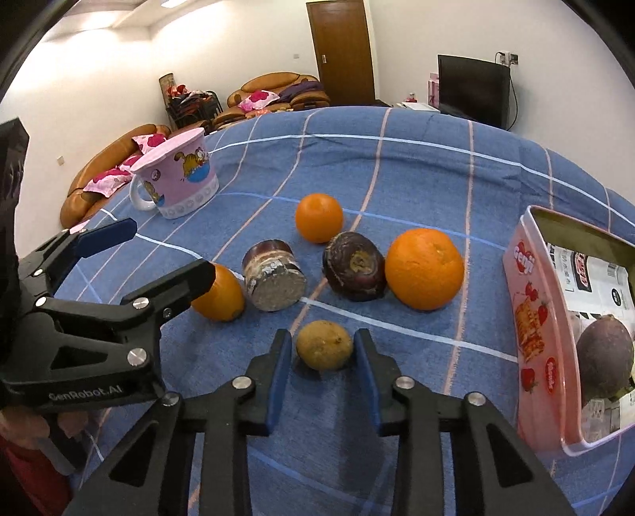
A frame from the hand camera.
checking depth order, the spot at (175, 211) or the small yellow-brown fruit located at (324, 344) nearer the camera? small yellow-brown fruit located at (324, 344)
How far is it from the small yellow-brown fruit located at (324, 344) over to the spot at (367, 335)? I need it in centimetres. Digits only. 2.0
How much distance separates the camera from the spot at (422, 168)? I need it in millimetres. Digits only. 196
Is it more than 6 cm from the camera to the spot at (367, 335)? yep
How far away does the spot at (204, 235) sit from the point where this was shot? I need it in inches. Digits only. 8.2
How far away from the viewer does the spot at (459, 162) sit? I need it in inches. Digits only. 7.1
